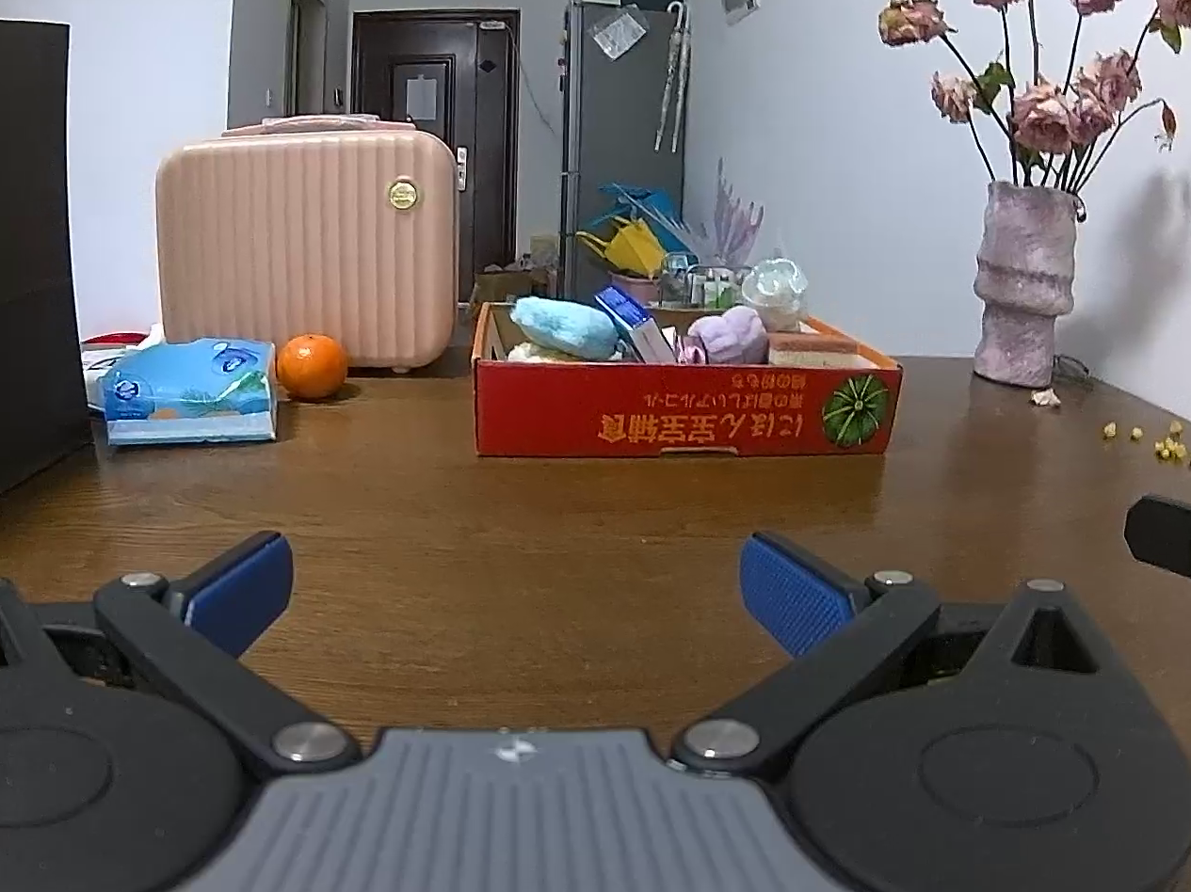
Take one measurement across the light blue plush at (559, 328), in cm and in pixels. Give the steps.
True size ≈ 8.2 cm
Edge pixels: (512, 321), (618, 337)
Size in the image = √((618 − 512)² + (337 − 321)²) = 107 px
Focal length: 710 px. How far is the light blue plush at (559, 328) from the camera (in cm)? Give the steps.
Depth = focal length × true size / size in the image = 710 × 8.2 / 107 = 54.4 cm
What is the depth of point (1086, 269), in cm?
76.8
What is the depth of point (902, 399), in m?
0.642
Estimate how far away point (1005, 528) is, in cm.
37.4
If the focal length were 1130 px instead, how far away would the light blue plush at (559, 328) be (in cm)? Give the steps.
Depth = focal length × true size / size in the image = 1130 × 8.2 / 107 = 86.6 cm
